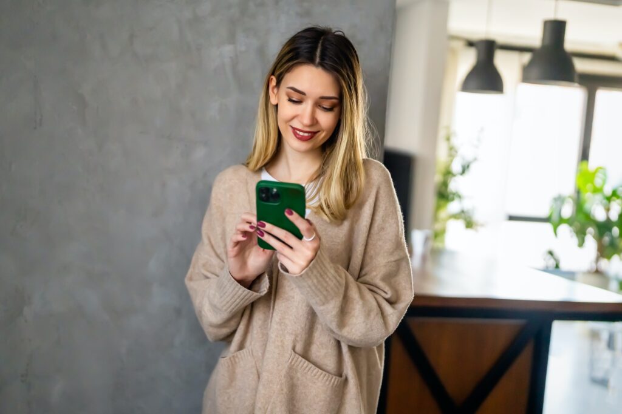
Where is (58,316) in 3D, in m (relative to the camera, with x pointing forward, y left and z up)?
(1.56, 0.66, -0.29)

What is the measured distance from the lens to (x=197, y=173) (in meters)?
1.57

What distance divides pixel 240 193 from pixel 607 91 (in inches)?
253

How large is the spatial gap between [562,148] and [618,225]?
220cm

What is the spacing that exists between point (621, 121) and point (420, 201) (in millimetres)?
2747

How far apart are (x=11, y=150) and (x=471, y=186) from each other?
5480mm

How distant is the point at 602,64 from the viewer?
6.57 metres

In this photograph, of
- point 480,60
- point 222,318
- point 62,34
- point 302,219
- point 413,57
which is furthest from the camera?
point 413,57

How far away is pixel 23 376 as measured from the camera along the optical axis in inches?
61.5

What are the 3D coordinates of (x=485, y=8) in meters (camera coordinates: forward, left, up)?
(5.23, -1.53, 1.74)

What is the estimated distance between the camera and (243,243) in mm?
1195

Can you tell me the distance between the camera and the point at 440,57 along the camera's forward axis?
5.26 meters

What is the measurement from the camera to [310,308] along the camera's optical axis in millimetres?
1258

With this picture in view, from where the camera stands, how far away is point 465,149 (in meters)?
6.18

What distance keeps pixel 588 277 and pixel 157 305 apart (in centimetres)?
327

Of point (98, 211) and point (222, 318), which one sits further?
point (98, 211)

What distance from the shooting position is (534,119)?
21.3 ft

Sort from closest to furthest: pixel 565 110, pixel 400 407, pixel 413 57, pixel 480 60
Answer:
pixel 400 407
pixel 480 60
pixel 413 57
pixel 565 110

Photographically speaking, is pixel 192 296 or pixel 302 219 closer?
pixel 302 219

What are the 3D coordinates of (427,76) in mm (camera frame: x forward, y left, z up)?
(5230, -1019, 1141)

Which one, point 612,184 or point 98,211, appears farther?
point 612,184

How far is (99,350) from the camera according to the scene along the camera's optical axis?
159 centimetres

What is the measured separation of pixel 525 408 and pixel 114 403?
4.22 ft
